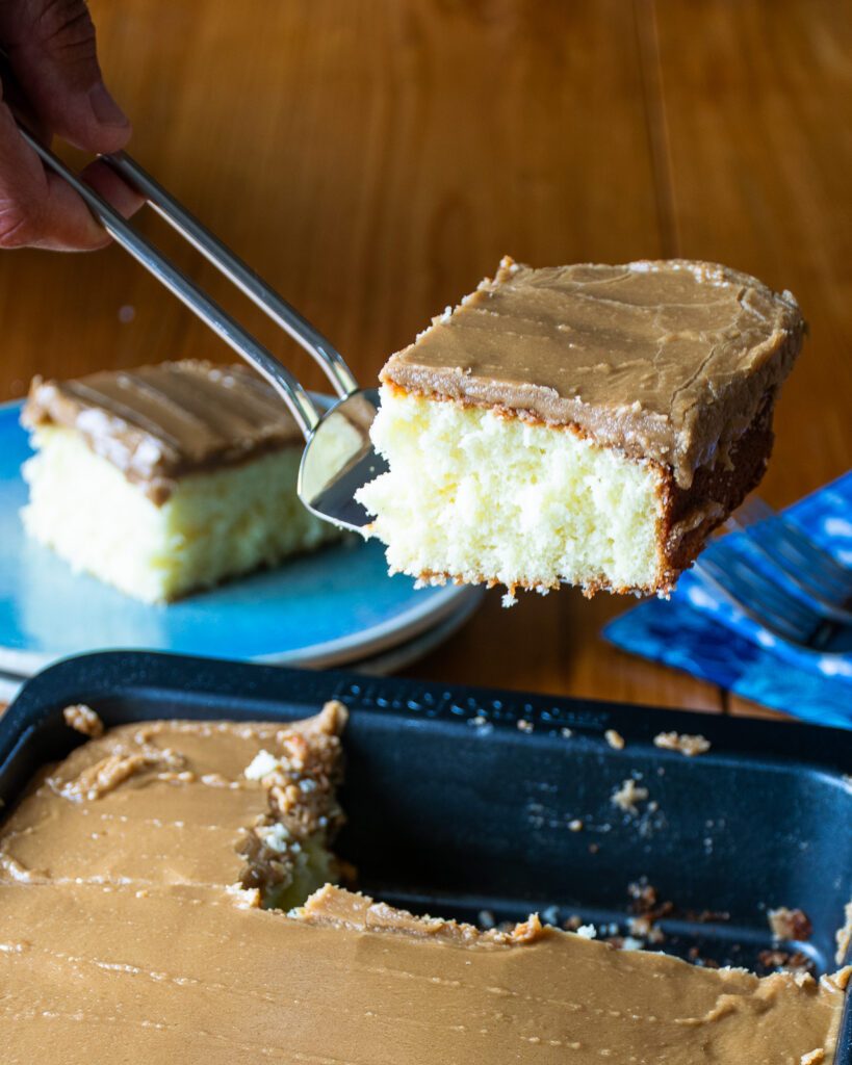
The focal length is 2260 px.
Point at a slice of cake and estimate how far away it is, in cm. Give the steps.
Position in the image: (578, 424)
Edge pixels: (370, 514), (802, 328)
Apparent span = √((802 − 370)² + (514 − 328)²) = 470 px
Real span ≈ 8.2 cm
Distance = focal length × real span / apparent span = 2260 × 8.2 / 470 = 39.4 cm
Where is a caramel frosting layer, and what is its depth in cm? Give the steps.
Position in the image: (616, 353)
Edge pixels: (392, 356), (795, 359)
Apparent span = √((795 − 392)² + (359 − 356)²) = 403 px
Real span ≈ 6.9 cm
Distance = focal length × real span / apparent span = 2260 × 6.9 / 403 = 38.7 cm
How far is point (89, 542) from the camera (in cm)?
55.4
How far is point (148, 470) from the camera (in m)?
0.541
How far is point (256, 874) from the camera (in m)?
0.421
